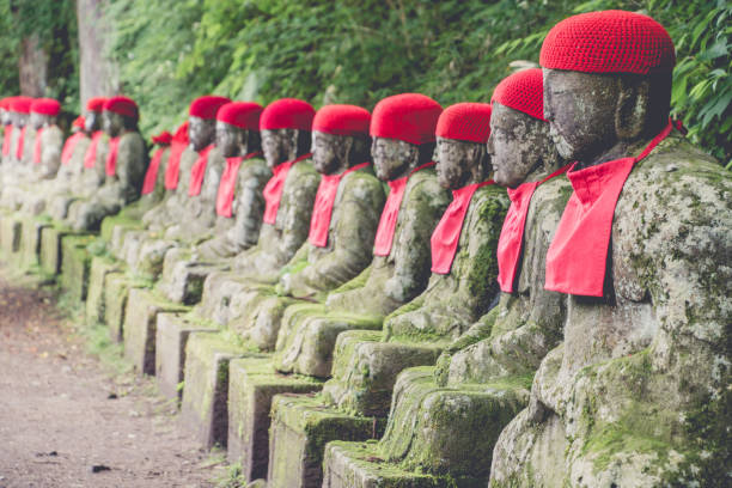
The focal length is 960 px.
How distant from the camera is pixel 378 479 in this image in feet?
10.8

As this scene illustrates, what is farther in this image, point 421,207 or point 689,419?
point 421,207

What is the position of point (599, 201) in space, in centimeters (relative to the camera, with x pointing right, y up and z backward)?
(65, 12, -266)

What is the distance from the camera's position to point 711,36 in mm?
4301

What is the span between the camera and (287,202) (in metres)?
6.30

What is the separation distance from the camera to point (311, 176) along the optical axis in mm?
6227

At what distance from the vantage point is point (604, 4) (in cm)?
544

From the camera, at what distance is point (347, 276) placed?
17.6 ft

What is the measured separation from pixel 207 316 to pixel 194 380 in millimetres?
682

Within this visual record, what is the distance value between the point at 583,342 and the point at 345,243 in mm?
2727

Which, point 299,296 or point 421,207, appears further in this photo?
point 299,296

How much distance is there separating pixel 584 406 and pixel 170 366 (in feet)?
15.7

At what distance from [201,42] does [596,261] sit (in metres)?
7.81

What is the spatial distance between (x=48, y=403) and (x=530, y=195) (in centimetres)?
460

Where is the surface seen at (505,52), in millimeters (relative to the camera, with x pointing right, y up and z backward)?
(1079, 1487, -7457)

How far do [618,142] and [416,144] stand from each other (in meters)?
2.21

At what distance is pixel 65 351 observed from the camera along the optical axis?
28.7 ft

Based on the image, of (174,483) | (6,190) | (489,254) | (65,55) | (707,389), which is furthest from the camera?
(65,55)

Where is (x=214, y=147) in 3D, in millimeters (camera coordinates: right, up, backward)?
(-1274, 811, -8109)

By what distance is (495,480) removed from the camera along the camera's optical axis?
2957 millimetres

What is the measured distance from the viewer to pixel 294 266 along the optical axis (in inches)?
232

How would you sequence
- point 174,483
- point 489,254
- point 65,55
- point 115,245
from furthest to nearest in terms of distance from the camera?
point 65,55 → point 115,245 → point 174,483 → point 489,254

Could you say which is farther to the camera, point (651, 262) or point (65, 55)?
point (65, 55)
